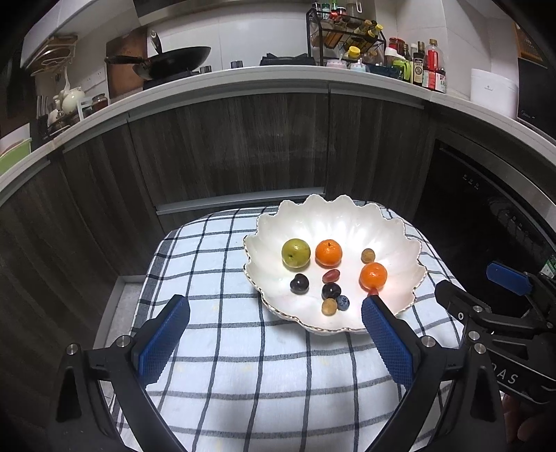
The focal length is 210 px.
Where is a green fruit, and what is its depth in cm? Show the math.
Position in the image: (295, 252)
Edge pixels: (281, 255), (310, 255)
Size in the image = 310 - 281 = 29 px
Actual size: about 4.7 cm
Distance from the camera = focal length * actual size / size in the image = 210 * 4.7 / 29 = 34.0 cm
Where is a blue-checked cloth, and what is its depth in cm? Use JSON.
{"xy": [215, 264], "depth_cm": 37.8}
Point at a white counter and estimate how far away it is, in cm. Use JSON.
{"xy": [242, 74], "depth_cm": 41.9}
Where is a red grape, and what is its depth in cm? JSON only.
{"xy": [330, 276], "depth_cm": 32.4}
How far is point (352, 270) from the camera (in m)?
0.347
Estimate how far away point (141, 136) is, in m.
0.495
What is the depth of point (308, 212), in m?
0.418
